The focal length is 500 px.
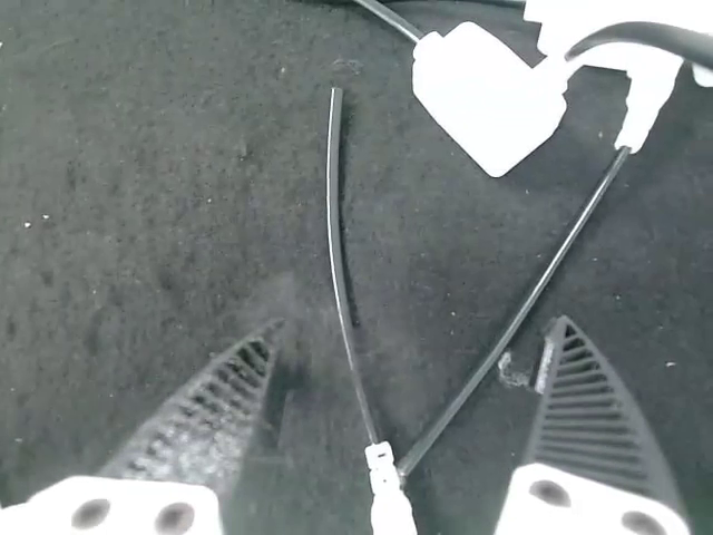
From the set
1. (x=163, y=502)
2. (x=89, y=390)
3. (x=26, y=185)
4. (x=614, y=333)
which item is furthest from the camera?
(x=26, y=185)

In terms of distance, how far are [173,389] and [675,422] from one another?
0.536 ft

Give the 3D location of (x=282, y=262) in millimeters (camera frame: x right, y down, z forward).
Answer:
(-25, 1, 184)

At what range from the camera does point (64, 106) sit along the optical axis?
0.694ft

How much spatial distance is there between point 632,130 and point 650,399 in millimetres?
88

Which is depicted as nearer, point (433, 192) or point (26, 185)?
point (433, 192)

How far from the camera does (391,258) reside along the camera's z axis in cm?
17.8

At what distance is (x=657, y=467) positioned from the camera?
82 mm

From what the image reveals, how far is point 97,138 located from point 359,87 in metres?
0.108

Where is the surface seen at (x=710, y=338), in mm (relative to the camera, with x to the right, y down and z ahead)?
(112, 24, 158)

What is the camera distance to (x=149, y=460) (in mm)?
84

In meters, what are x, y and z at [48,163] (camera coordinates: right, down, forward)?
(-0.123, -0.039, 0.207)

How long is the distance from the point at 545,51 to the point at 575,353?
12.1 cm

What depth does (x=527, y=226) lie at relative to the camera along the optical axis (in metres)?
0.174

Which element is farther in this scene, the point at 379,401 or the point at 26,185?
the point at 26,185

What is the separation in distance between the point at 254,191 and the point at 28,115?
10.7 centimetres

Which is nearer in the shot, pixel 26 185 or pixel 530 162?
pixel 530 162

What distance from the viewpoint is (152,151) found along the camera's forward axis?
7.94 inches

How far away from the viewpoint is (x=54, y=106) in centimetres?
21.2

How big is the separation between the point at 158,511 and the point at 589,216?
6.09 inches

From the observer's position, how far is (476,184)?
18.0 centimetres

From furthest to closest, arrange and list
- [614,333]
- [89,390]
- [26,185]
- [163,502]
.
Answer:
[26,185]
[89,390]
[614,333]
[163,502]

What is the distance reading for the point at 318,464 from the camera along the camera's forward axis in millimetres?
166
